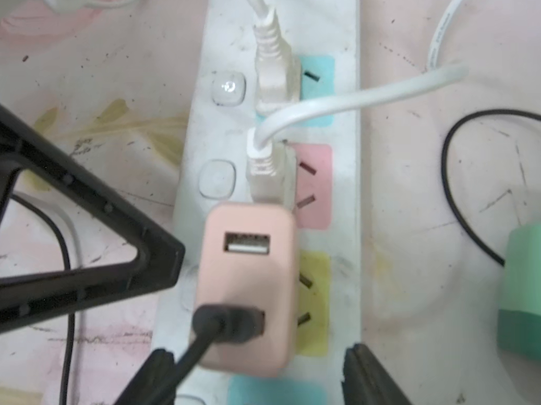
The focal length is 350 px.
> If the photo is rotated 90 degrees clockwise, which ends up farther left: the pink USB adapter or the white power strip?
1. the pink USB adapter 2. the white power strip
1
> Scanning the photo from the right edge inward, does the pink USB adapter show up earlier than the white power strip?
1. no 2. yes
1
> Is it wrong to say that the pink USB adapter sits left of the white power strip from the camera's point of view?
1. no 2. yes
1
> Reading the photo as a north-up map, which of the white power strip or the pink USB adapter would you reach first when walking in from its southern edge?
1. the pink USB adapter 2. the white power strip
1
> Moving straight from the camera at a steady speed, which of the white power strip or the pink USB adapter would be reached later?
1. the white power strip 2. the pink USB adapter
1
